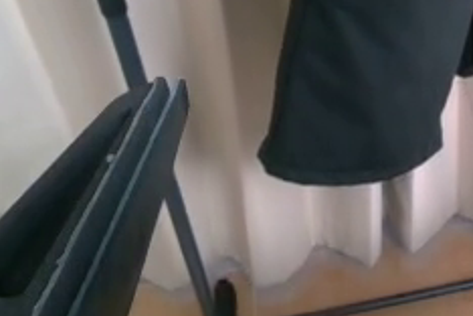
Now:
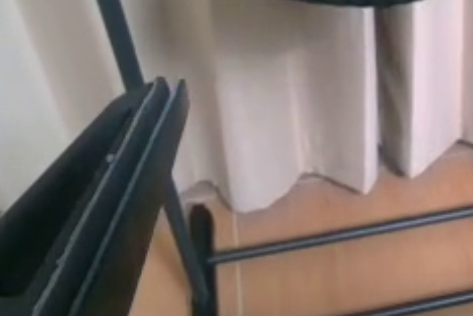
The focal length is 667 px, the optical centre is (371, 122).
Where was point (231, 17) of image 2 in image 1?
[255, 134]
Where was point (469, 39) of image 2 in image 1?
[464, 136]
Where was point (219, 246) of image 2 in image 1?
out of view
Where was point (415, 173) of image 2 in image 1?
[416, 247]
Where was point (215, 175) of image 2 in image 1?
[237, 251]
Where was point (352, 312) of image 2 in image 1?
out of view
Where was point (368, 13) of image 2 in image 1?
hidden
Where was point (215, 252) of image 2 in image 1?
out of view
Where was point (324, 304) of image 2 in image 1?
out of view
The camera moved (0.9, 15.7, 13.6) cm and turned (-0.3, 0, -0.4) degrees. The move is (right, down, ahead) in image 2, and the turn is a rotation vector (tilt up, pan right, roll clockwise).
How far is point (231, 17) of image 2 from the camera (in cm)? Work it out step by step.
Same point in image 1: (255, 134)
Lens distortion: small
Corrected for the turn = (255, 134) rotated by (0.3, 0, 0.4) degrees = (255, 130)
Disparity in y = 130 - 17 = 113 px
Pixels from centre = 130 - 122 = 8 px
Depth = (focal length * move down - pixels from centre * move ahead) / disparity = (667 * 15.7 - 8 * 13.6) / 113 = (10471.9 - 108.8) / 113 = 10363.1 / 113 = 91.7 cm
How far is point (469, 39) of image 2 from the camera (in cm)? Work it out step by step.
Same point in image 1: (464, 136)
Lens distortion: small
Corrected for the turn = (464, 136) rotated by (0.3, 0, 0.4) degrees = (464, 133)
Disparity in y = 133 - 39 = 94 px
Pixels from centre = 133 - 122 = 11 px
Depth = (focal length * move down - pixels from centre * move ahead) / disparity = (667 * 15.7 - 11 * 13.6) / 94 = (10471.9 - 149.6) / 94 = 10322.3 / 94 = 109.8 cm
